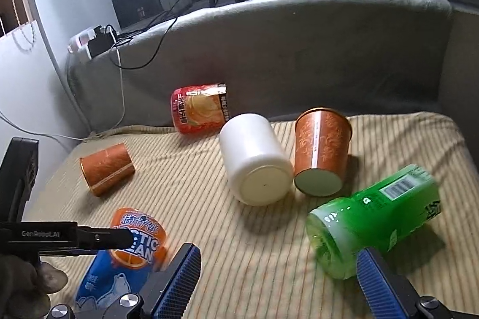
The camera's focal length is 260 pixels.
how wide the orange patterned cup at (323, 131) is?
A. 35 millimeters
B. 58 millimeters
C. 98 millimeters
D. 166 millimeters
-> B
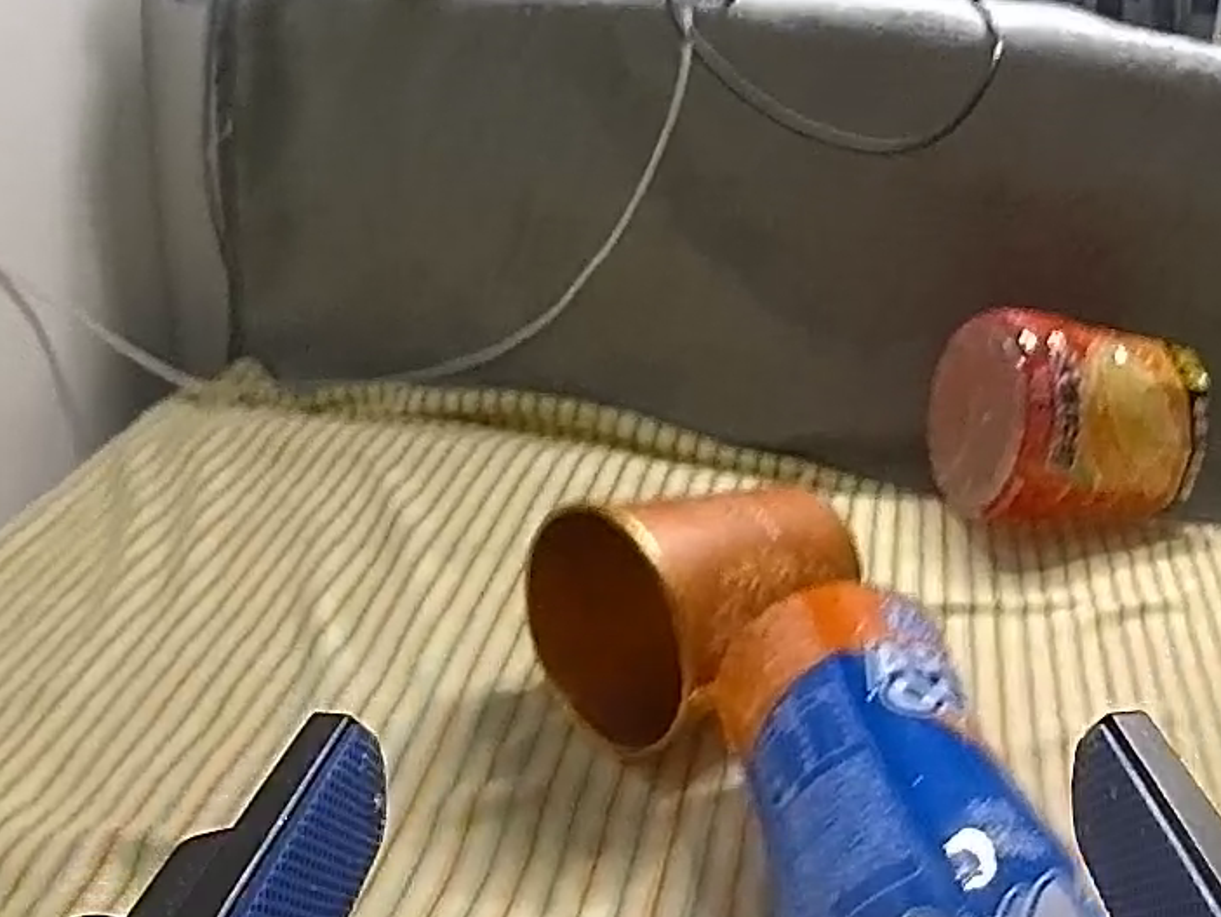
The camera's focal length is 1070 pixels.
how wide the red snack canister at (1054, 418) is?
A. 114 millimeters
B. 78 millimeters
-> B
